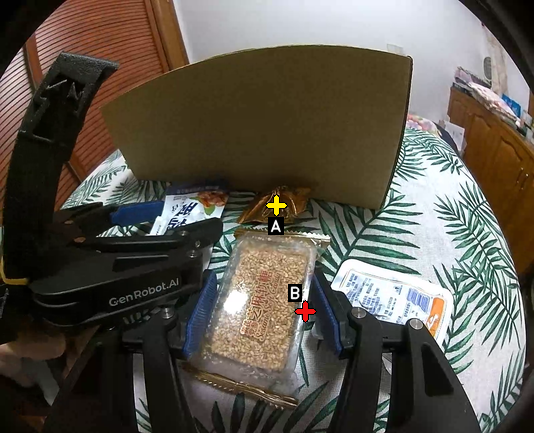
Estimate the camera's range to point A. 15.0 centimetres.
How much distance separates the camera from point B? 9.4 centimetres.
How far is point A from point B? 8.0 centimetres.
